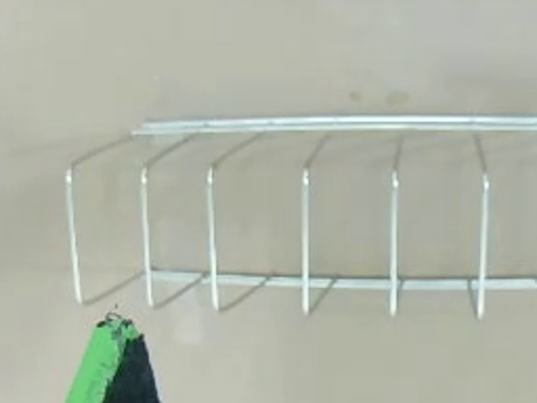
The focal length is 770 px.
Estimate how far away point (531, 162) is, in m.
0.407
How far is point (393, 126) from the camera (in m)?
0.410
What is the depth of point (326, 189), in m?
0.418
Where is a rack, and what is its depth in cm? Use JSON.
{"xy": [418, 206], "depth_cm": 41.6}
